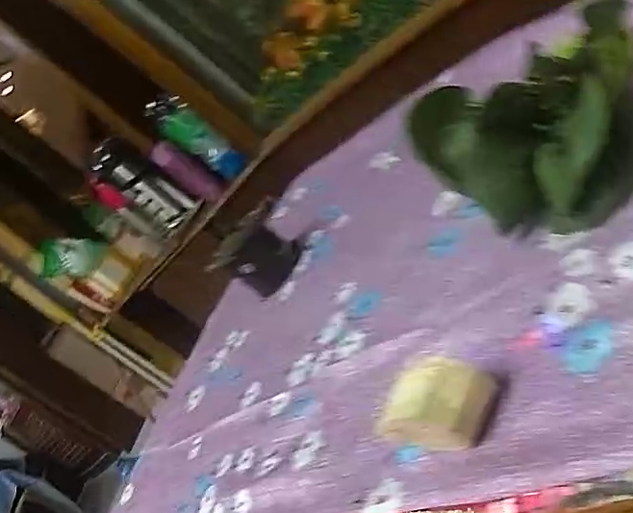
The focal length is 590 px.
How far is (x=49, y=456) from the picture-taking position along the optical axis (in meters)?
4.000

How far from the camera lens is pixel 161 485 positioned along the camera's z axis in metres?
0.479

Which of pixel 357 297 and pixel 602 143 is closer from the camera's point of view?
pixel 602 143

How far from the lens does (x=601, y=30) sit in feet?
0.814

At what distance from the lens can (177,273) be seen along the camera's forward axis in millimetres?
1786

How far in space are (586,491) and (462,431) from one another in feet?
0.219

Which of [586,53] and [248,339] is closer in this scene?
[586,53]

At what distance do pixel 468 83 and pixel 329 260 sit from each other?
21.5 cm

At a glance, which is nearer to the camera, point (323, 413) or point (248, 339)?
point (323, 413)

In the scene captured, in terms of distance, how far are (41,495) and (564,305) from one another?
3966 mm

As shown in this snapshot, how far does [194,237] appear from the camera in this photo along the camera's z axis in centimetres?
164.1

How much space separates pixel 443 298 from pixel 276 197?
133.5cm

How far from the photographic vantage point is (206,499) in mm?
387

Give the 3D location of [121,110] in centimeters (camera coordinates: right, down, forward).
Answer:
(-57.3, -44.2, 164.2)

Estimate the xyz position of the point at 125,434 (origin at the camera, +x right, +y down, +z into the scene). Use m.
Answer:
(-1.335, 1.134, 3.779)

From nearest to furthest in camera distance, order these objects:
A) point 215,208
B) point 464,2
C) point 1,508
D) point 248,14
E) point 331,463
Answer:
point 331,463, point 464,2, point 248,14, point 215,208, point 1,508

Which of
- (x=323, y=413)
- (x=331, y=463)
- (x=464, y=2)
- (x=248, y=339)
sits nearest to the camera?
(x=331, y=463)

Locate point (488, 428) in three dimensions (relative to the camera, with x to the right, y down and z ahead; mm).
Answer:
(67, 67, 218)

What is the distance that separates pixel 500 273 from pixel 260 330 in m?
0.278

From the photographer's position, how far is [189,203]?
1.898 m

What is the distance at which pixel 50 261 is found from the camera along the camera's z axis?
6.642 ft

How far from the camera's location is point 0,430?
13.610 ft

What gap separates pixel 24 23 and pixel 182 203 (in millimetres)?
805
